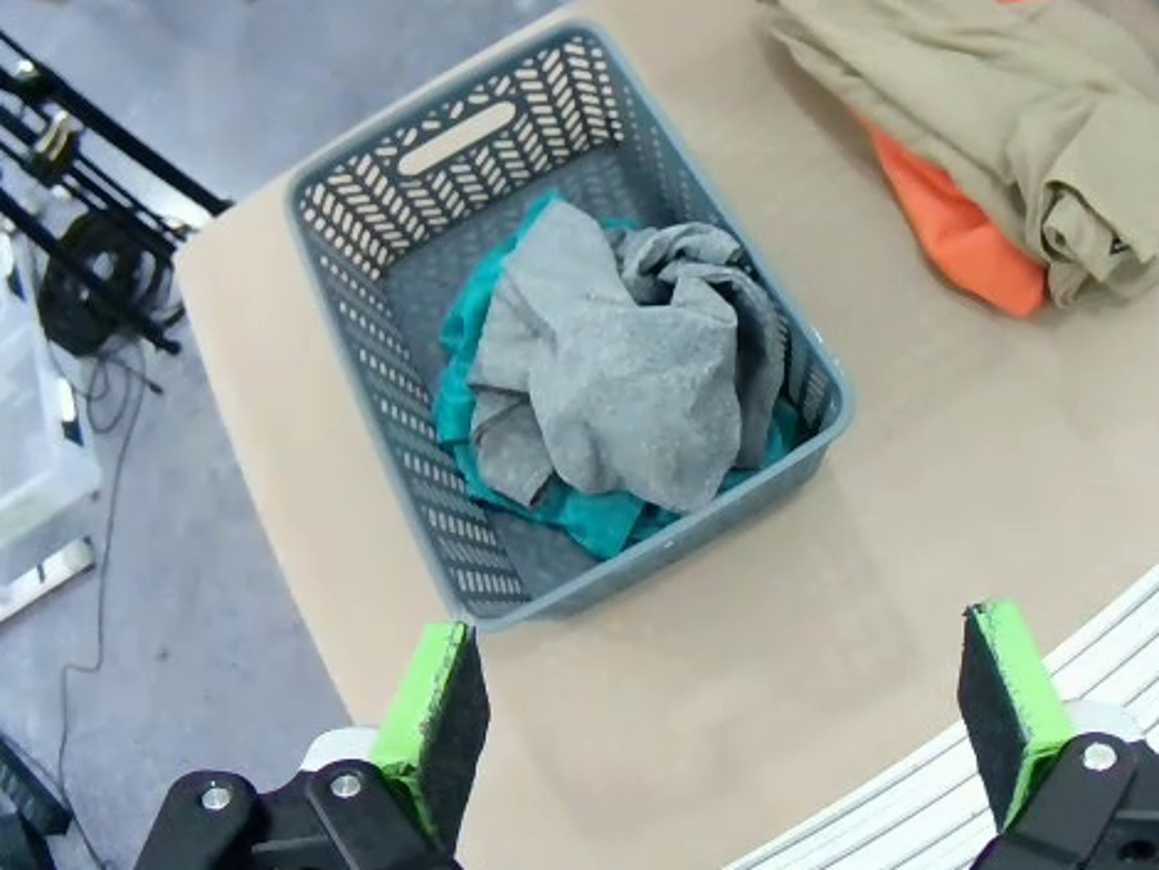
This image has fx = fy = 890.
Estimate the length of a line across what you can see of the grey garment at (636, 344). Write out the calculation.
Actual size ~ 14.6 cm
Edges: (594, 491), (668, 237)
Size in pixels = sqrt((668 - 594)**2 + (491 - 237)**2) = 265 px
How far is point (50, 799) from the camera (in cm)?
125.9
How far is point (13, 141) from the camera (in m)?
1.76
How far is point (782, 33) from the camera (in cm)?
61.0
